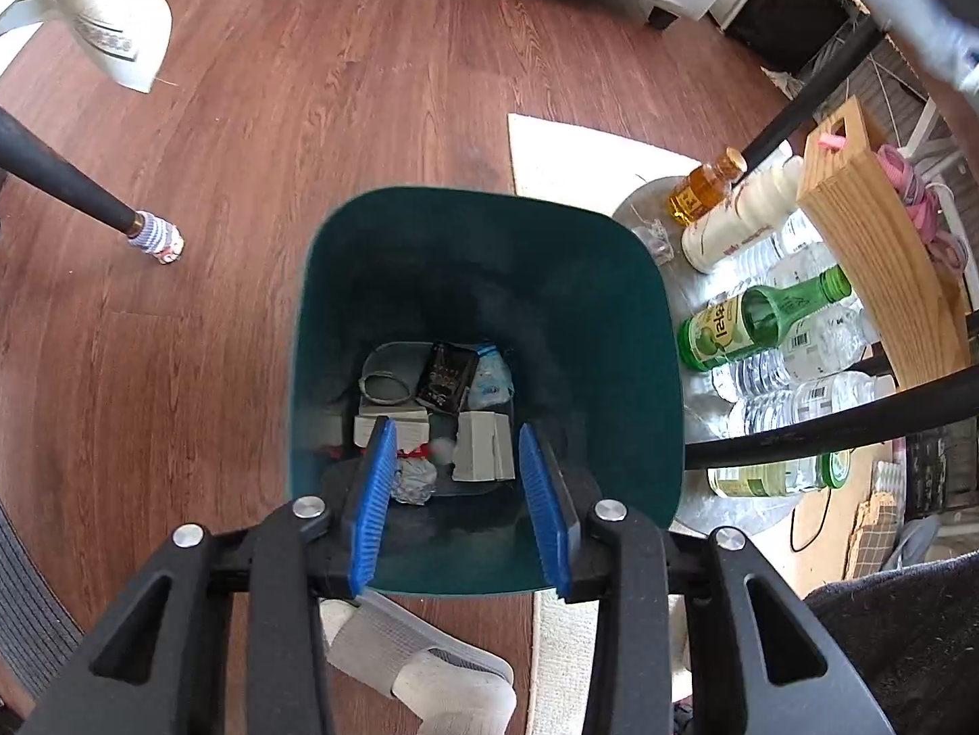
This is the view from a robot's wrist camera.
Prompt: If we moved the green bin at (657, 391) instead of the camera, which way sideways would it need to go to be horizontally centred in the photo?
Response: left

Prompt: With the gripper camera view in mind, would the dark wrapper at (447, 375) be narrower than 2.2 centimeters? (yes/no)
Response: no

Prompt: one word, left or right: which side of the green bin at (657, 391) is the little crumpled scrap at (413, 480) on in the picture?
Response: left

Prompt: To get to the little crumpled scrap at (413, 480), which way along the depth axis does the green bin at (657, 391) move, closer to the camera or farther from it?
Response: farther

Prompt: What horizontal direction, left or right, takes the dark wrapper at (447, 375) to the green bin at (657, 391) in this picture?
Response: right

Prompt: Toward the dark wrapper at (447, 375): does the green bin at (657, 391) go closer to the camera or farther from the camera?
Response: farther

